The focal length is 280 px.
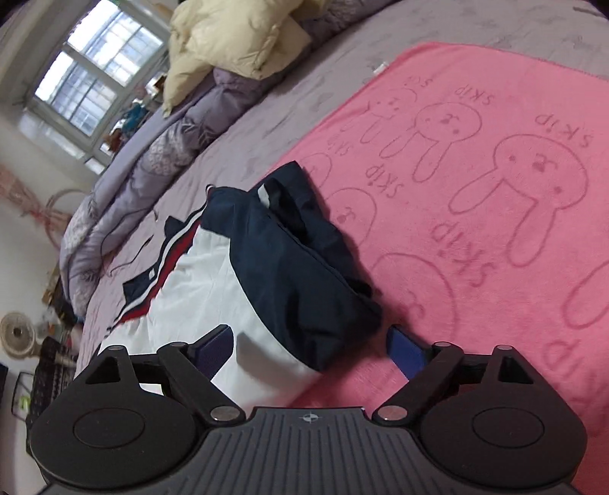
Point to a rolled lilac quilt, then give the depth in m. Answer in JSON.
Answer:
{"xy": [152, 152], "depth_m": 0.678}

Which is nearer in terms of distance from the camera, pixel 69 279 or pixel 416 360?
pixel 416 360

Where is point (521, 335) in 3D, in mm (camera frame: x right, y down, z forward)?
(92, 32, 96)

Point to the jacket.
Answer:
(213, 289)

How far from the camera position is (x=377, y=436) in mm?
49

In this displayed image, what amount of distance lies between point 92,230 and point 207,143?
518 mm

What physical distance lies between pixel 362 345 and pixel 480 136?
6.59 inches

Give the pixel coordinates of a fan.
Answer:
(16,333)

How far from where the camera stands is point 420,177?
0.617 feet

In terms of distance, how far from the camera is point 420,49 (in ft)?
0.97

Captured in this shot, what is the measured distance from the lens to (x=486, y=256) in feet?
0.42

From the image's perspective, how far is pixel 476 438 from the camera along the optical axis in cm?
4.3

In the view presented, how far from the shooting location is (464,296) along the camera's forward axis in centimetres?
12.6

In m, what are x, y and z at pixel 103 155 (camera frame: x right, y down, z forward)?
(-2.083, -1.061, 2.212)

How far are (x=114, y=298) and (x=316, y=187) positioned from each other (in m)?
0.62

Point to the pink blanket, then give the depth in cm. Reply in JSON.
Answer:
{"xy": [495, 190], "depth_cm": 14.1}

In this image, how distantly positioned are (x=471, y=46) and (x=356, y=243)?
30.0 centimetres

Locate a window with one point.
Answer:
(83, 88)

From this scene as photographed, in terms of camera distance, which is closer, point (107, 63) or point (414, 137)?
point (414, 137)

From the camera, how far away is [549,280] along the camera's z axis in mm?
97

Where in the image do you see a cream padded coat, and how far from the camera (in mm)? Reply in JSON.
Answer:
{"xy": [228, 41], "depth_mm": 478}

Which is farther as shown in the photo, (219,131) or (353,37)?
(219,131)

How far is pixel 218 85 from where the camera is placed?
1.991 ft
